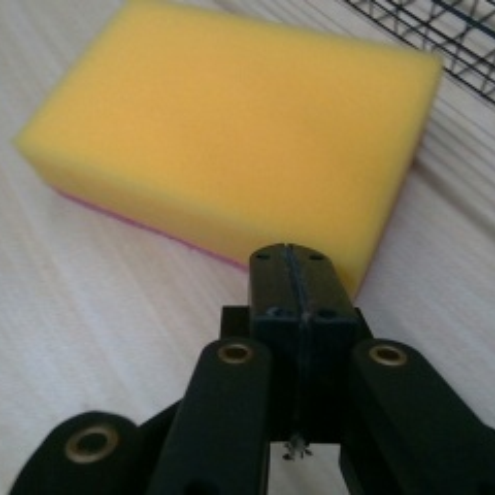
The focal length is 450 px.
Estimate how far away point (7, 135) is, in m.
0.18
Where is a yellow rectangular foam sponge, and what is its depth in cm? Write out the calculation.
Location: (227, 126)
Opposite edges: (58, 86), (403, 177)
Size in pixels = √((403 - 58)² + (177 - 86)²) = 357 px
True size ≈ 10.5 cm
Depth = focal length × true size / size in pixels = 450 × 10.5 / 357 = 13.2 cm
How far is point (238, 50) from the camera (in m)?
0.14
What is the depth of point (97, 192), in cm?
13.6
